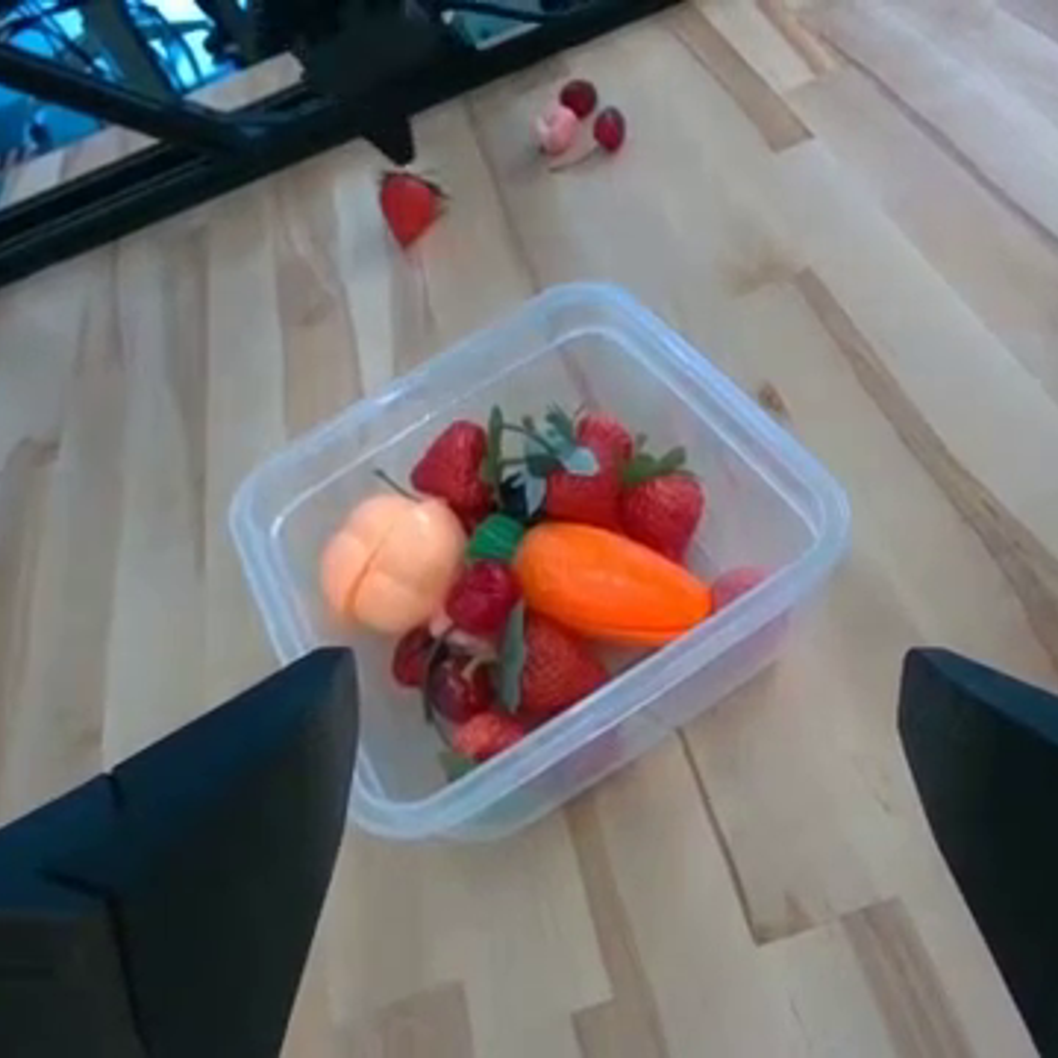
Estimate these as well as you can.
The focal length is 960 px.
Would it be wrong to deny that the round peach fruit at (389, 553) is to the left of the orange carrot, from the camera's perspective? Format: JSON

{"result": "yes"}

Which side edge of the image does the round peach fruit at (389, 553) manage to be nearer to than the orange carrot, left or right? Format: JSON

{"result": "left"}

